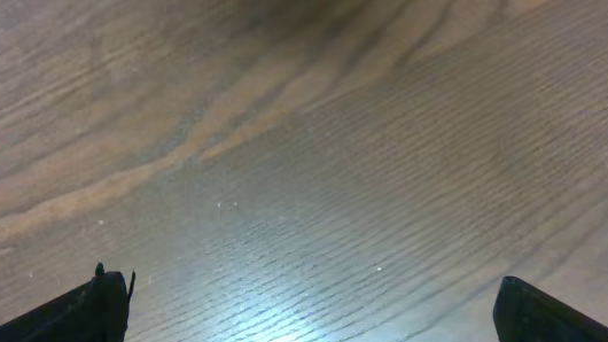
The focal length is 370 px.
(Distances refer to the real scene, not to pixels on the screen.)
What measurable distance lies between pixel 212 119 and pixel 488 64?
182mm

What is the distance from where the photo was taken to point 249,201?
0.247 metres

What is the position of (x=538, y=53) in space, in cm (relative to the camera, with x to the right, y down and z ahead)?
(15.2, -7.6, 23.6)

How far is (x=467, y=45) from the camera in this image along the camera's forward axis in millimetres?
237

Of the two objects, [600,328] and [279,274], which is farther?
[279,274]

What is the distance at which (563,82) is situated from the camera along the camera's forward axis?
237 millimetres

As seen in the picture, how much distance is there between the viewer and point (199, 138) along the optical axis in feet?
0.806

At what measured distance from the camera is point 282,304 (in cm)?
25.1

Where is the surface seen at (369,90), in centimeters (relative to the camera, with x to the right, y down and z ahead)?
(4.3, -5.2, 24.1)

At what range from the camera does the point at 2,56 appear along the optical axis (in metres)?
0.247

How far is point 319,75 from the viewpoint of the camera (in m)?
0.241

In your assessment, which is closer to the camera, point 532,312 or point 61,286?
point 532,312

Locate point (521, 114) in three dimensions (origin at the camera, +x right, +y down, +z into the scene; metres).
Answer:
(0.142, -0.037, 0.239)

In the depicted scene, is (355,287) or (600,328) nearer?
(600,328)

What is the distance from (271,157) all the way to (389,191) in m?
0.081

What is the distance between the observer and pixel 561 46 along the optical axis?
0.235 m

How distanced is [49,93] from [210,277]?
16.2cm

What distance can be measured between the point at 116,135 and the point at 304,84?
129mm

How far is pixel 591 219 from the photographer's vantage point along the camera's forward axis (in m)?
0.242

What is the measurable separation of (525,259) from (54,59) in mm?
340

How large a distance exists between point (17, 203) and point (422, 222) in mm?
272
